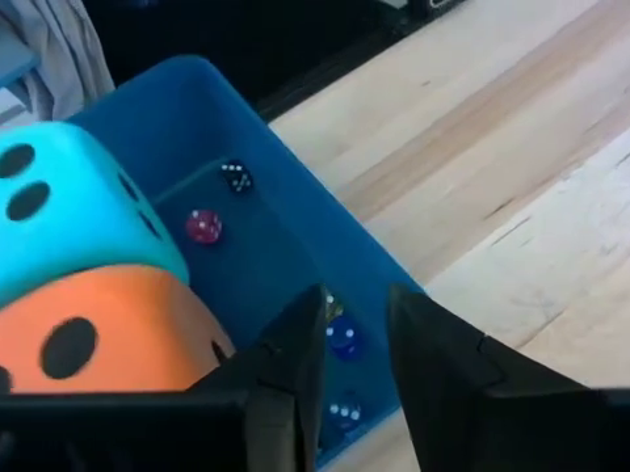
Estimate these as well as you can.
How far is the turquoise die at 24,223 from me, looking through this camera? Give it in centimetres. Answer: Seen from the camera, the turquoise die at 24,223 lies at a depth of 15 centimetres.
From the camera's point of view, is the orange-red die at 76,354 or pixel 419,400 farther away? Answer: Of pixel 419,400 and the orange-red die at 76,354, the more remote from the camera is the orange-red die at 76,354.
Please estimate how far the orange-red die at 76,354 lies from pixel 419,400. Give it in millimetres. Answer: From the orange-red die at 76,354 to pixel 419,400 it is 92 millimetres.
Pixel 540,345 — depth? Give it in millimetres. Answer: The camera sees pixel 540,345 at a depth of 173 millimetres.
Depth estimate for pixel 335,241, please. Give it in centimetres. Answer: Pixel 335,241 is at a depth of 17 centimetres.
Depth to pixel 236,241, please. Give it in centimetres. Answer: The range from the camera to pixel 236,241 is 23 centimetres.
